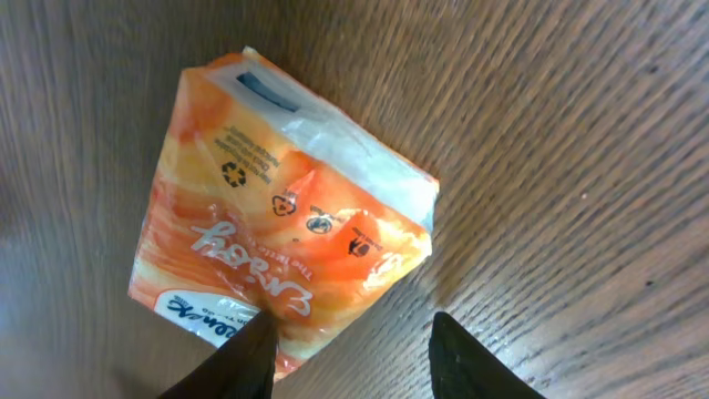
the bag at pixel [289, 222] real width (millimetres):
58
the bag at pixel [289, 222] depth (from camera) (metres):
0.08
